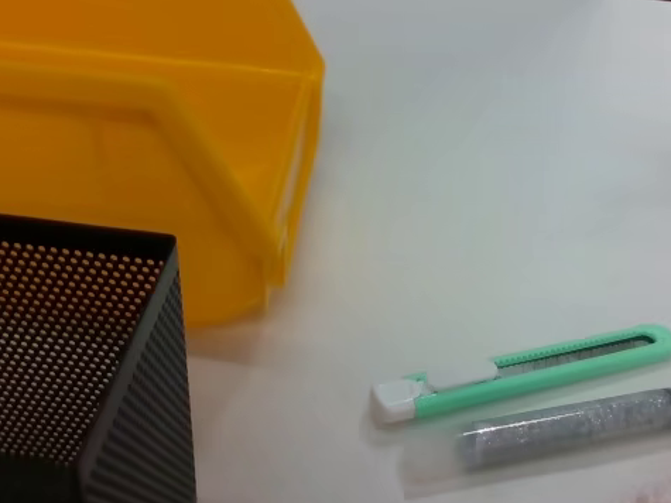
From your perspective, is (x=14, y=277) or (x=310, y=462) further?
(x=310, y=462)

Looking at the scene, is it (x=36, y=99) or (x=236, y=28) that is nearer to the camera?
(x=36, y=99)

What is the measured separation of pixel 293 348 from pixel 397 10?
1.082 ft

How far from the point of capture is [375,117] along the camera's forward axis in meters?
0.48

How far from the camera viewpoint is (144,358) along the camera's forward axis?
194mm

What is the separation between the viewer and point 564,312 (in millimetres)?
363

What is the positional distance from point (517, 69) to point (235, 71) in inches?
8.40

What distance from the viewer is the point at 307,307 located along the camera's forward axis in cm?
35.7

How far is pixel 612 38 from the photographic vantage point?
568mm

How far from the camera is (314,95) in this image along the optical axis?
1.265 ft

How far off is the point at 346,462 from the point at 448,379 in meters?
0.05

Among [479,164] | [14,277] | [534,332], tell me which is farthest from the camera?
[479,164]

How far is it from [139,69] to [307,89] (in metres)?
0.08

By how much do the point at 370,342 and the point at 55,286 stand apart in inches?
5.83

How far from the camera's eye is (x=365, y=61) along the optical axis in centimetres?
53.1

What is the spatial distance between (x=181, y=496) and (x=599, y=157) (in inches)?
11.79

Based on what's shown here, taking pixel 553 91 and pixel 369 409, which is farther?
pixel 553 91

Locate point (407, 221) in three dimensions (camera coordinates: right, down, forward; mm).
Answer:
(34, -14, 407)

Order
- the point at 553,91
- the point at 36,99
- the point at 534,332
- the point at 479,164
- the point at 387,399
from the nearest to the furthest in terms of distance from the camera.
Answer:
the point at 36,99, the point at 387,399, the point at 534,332, the point at 479,164, the point at 553,91

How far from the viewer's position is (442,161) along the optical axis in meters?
0.45

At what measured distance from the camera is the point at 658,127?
484 millimetres

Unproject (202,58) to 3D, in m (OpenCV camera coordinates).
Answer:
(-0.061, -0.088, 0.389)

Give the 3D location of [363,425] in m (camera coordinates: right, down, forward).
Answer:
(0.010, 0.062, 0.311)
